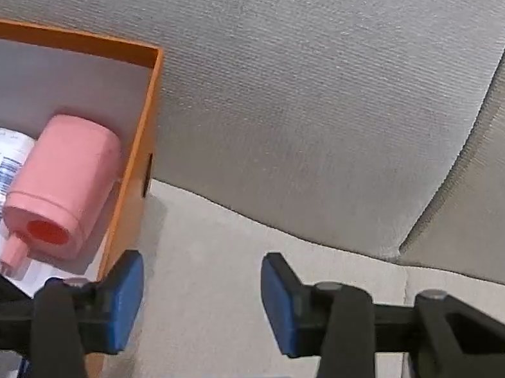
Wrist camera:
Question: If the picture stays fixed, which way must the frame move to put the box at pixel x=6, y=74 in the centre, left or right?
a) left
b) right
Answer: a

Question: If a marble started at the box at pixel x=6, y=74 and rolled straight toward the left edge of the photo, would it cross the photo's centre line?
a) no
b) yes
Answer: a

